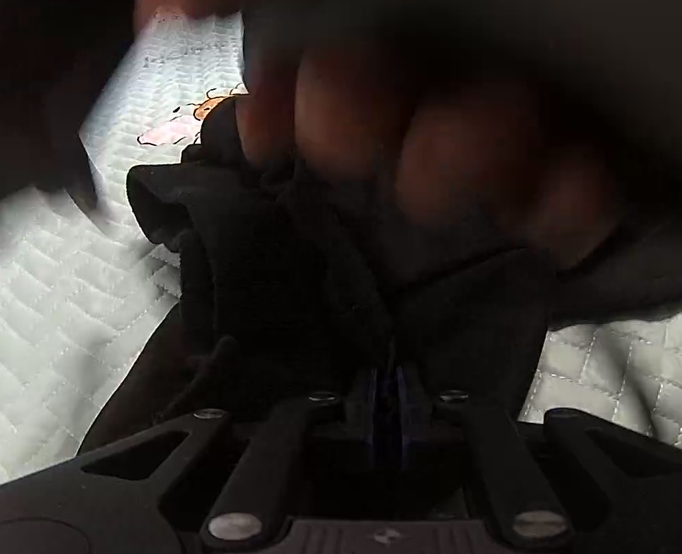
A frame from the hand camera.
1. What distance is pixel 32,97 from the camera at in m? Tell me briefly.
It's roughly 0.103 m from the lens.
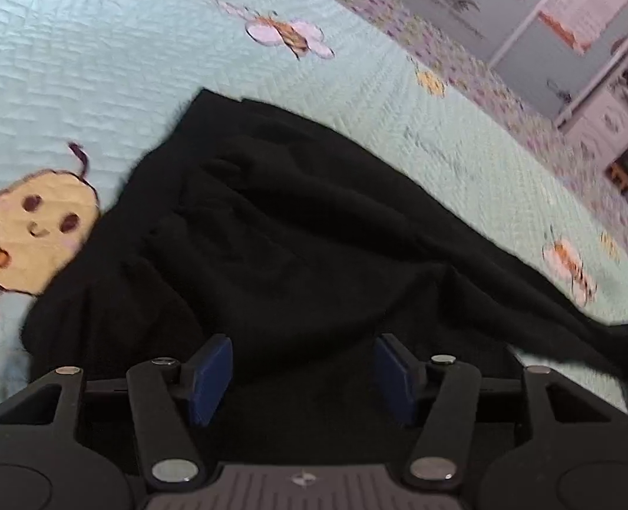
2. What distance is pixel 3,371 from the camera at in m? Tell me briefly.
It's roughly 0.153 m from the lens.
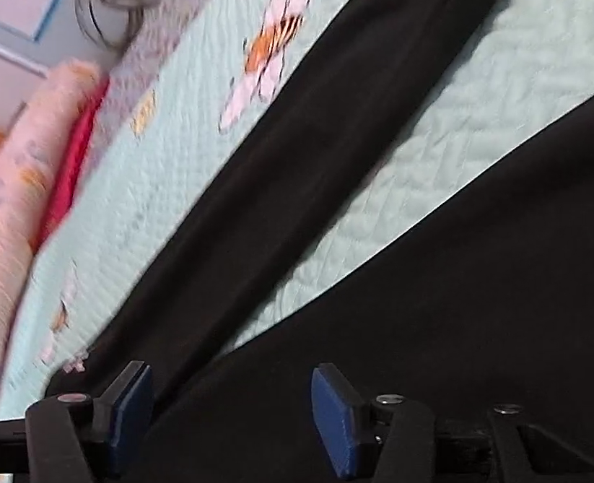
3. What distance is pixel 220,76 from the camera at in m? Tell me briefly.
It's roughly 0.616 m from the lens.
